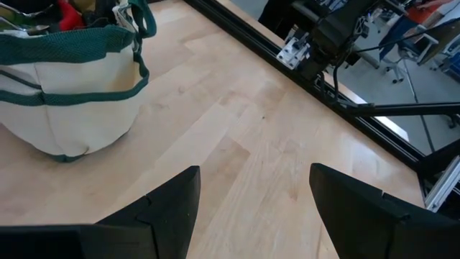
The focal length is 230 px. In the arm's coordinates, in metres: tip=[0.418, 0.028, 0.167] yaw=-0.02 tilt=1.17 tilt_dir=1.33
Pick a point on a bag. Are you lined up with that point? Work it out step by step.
Bag: at (68, 85)
Where the gripper would land if lowered straight down: below the image
Error right in the image ≈ -0.109 m
Error up in the image ≈ 0.070 m
Image right, in the arm's axes = (cos(yaw), sin(yaw)) = (cos(-0.02), sin(-0.02)) = (1.000, -0.020)
Image up, in the arm's axes = (-sin(yaw), cos(yaw)) = (0.020, 1.000)
Move = error right × image right + error up × image up = -0.109 × (1.000, -0.020) + 0.070 × (0.020, 1.000) = (-0.108, 0.072) m
New position = tip + move = (0.418, 0.028) + (-0.108, 0.072) = (0.310, 0.100) m
Length of the move = √((-0.108)² + 0.072²) = 0.130 m
Lined up (within 0.02 m)? 0.130 ≥ 0.02, so no
